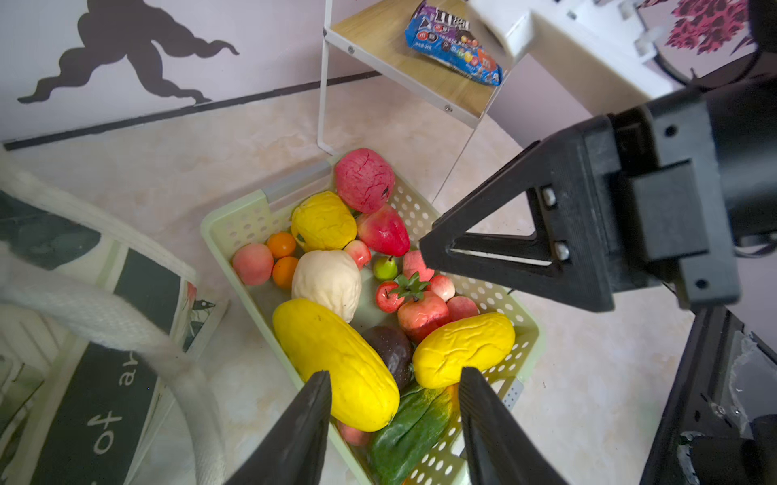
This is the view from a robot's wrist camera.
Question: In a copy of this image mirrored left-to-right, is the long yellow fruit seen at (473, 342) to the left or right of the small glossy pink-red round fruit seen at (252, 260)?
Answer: Left.

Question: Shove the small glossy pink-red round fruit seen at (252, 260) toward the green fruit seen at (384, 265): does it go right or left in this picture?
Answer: Right.

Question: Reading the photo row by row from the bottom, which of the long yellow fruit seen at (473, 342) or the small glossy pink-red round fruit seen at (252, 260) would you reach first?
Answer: The long yellow fruit.

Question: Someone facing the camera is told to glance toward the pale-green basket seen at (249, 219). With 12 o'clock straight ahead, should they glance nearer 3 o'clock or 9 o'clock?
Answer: 3 o'clock.

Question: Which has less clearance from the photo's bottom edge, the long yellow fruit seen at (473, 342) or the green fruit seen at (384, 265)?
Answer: The long yellow fruit.

